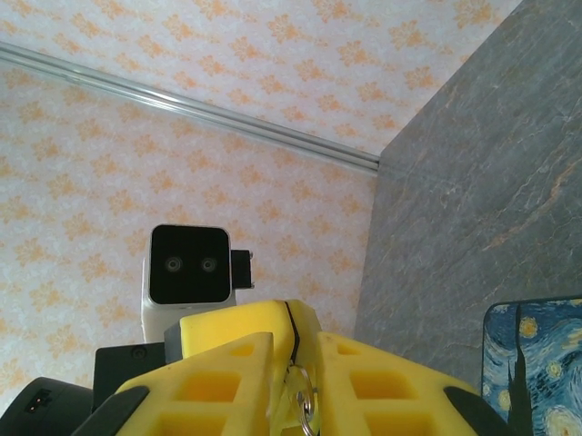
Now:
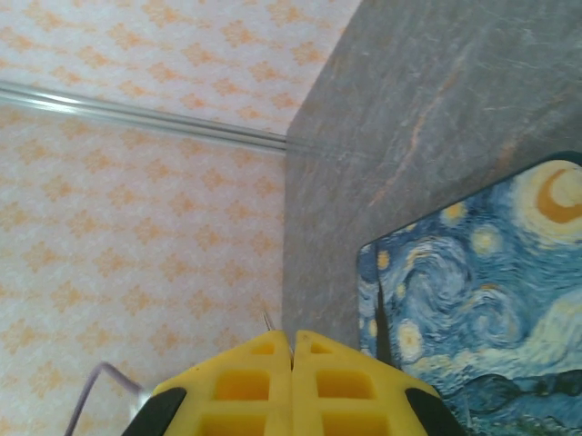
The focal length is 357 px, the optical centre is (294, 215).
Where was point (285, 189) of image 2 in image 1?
[373, 211]
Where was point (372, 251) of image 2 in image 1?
[511, 313]
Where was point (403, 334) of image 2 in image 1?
[556, 423]
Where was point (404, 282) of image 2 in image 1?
[560, 361]
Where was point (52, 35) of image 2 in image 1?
[181, 44]
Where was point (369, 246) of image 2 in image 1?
[507, 307]
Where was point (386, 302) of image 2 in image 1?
[528, 376]
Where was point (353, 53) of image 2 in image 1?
[477, 83]
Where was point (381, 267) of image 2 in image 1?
[524, 335]
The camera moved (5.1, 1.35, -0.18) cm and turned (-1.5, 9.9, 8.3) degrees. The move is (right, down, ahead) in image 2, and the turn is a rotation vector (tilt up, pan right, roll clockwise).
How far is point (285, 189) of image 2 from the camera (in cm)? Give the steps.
In image 1: (373, 211)
Lens distortion: small
With the camera's turn undone = (373, 211) rotated by (1.5, -9.9, -8.3) degrees = (308, 195)
Disparity in x = 308 - 285 = 23 px
Pixels from centre = 308 - 294 = 14 px
Depth = (focal length * move right - pixels from centre * move ahead) / disparity = (357 * 5.1 - 14 * (-0.18)) / 23 = (1820.7 - (-2.52)) / 23 = 1823.22 / 23 = 79.3 cm
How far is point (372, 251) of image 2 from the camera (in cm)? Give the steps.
In image 1: (511, 313)
Lens distortion: small
With the camera's turn undone = (511, 313) rotated by (1.5, -9.9, -8.3) degrees = (443, 270)
Disparity in x = 443 - 372 = 71 px
Pixels from centre = 443 - 294 = 149 px
Depth = (focal length * move right - pixels from centre * move ahead) / disparity = (357 * 5.1 - 149 * (-0.18)) / 71 = (1820.7 - (-26.82)) / 71 = 1847.52 / 71 = 26.0 cm
